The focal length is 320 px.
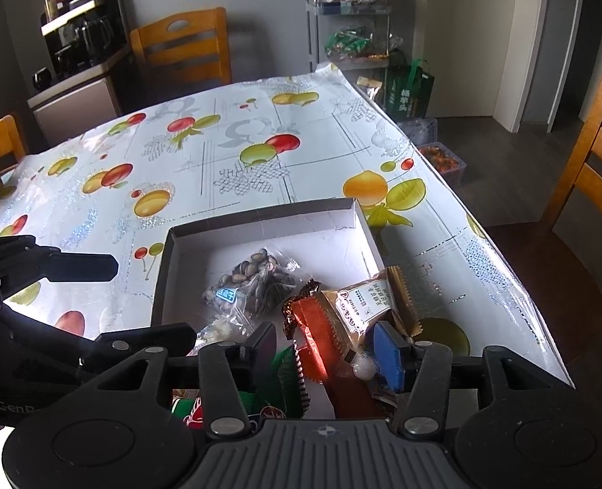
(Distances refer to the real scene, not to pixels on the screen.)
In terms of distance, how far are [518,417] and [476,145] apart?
2.123 m

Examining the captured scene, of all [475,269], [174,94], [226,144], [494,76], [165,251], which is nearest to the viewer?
[475,269]

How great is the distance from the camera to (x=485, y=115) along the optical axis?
79.78 inches

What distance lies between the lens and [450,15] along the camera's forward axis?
1429 millimetres

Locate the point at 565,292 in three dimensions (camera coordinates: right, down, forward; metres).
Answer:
(0.636, 0.115, 0.599)

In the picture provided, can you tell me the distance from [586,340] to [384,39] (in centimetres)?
137.6

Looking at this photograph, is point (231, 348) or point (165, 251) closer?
point (231, 348)

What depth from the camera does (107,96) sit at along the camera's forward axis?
101.4 centimetres

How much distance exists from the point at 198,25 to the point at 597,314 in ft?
5.607

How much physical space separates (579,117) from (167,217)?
3524 mm

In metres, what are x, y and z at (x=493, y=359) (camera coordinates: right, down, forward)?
(0.052, 0.032, 0.074)

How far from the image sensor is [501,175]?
157.4 centimetres

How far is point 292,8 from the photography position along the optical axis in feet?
3.954

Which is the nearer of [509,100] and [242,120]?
[242,120]

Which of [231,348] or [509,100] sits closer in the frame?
[231,348]

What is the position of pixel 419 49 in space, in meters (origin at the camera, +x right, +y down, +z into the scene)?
(0.604, -1.037, 1.425)

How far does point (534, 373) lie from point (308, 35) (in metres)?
1.582

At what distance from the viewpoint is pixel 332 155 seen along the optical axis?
1.428 ft

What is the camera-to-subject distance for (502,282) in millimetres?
242

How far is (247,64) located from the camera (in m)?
1.384

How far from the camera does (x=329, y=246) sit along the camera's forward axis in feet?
1.064

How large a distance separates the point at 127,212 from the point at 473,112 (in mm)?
2348

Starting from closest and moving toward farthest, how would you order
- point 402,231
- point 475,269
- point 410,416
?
point 410,416
point 475,269
point 402,231
